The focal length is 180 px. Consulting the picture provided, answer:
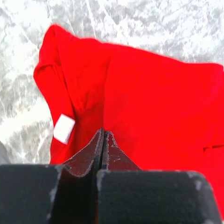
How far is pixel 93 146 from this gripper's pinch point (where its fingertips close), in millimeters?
44

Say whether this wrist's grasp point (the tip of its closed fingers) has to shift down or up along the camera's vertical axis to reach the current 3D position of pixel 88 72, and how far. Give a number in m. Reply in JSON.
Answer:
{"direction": "up", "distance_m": 0.064}

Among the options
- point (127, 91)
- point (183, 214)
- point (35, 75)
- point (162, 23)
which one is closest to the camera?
point (183, 214)

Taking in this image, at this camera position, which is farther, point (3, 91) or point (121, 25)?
point (121, 25)

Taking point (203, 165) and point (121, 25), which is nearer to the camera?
point (121, 25)

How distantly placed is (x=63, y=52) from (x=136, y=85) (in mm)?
94

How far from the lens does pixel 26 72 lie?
21.2 centimetres

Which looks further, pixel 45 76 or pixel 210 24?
pixel 210 24

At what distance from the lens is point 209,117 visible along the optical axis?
0.846ft

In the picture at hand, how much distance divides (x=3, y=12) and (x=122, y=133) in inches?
7.62

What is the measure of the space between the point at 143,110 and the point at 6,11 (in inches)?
7.66

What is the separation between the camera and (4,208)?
29 mm

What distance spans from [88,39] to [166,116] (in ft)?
0.446

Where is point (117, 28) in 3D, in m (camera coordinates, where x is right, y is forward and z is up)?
(0.008, 0.234, 0.107)

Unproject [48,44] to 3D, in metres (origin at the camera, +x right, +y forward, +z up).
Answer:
(-0.071, 0.203, 0.075)

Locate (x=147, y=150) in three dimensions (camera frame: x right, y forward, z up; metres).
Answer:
(0.047, 0.238, -0.050)

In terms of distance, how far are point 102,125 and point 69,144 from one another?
4.5 centimetres

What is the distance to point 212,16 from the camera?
0.265m

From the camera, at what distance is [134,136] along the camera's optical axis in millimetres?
232

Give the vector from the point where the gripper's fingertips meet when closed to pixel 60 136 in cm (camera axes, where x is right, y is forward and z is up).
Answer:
(-5.0, 4.7, -0.8)

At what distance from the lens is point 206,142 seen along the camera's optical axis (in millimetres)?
259

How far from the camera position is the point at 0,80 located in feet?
0.677

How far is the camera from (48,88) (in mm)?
209

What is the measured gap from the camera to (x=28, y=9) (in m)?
0.209

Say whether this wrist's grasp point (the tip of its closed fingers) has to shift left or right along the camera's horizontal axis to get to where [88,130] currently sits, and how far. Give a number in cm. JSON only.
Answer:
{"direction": "left", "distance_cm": 2.4}

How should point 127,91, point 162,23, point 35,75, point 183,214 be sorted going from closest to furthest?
point 183,214 → point 35,75 → point 127,91 → point 162,23

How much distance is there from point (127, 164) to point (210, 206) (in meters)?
0.052
